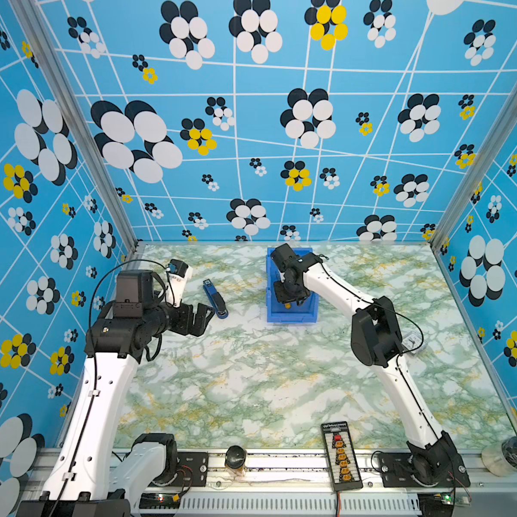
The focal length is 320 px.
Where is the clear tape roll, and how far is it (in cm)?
(509, 456), 67.4 cm
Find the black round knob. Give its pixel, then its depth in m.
(235, 456), 0.680 m
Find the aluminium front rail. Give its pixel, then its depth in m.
(245, 484), 0.738 m
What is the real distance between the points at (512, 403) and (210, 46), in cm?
123.6
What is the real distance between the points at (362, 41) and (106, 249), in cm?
97.8
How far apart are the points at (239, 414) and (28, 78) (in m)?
0.960
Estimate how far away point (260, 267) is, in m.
1.147
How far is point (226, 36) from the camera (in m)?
0.758
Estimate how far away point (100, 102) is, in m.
0.863
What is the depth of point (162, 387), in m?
0.880
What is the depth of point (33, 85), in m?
0.748
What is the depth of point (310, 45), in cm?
77.7
